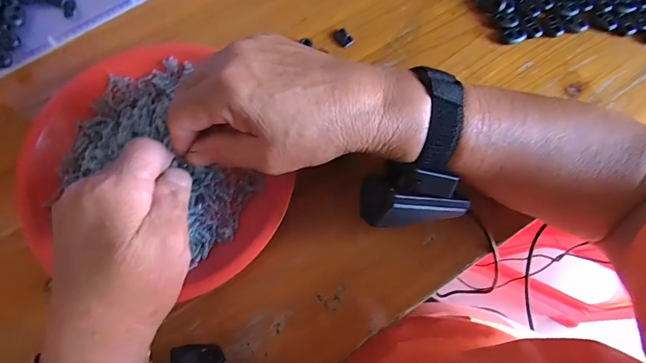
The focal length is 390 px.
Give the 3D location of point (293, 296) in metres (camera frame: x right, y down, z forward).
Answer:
(-0.022, 0.085, 0.287)

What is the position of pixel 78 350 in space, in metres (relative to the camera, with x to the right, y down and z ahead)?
(-0.119, 0.082, 0.191)

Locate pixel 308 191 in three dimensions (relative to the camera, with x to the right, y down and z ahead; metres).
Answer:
(-0.011, 0.008, 0.305)

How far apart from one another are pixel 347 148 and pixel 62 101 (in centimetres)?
23.2

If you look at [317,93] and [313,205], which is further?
[313,205]

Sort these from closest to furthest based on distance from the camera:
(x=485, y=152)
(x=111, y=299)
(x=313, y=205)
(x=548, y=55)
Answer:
(x=111, y=299), (x=485, y=152), (x=313, y=205), (x=548, y=55)

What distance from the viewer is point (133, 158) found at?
21.6 centimetres

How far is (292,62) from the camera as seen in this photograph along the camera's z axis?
21.6cm

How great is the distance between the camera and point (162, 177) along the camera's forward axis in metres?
0.237

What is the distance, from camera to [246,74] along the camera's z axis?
0.201 meters

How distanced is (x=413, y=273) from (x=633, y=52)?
11.09 inches

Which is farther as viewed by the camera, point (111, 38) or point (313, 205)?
point (111, 38)

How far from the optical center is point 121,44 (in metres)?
0.344

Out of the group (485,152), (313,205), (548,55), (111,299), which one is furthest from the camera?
(548,55)

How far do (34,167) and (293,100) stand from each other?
0.707ft

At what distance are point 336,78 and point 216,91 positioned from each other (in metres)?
0.065

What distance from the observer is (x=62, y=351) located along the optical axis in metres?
0.194

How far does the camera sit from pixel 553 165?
23.2 centimetres

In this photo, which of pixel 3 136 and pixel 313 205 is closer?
pixel 313 205

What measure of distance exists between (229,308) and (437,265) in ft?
0.519

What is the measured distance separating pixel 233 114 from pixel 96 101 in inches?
6.73

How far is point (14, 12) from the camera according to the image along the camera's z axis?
1.098ft

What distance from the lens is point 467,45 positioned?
34.2 cm
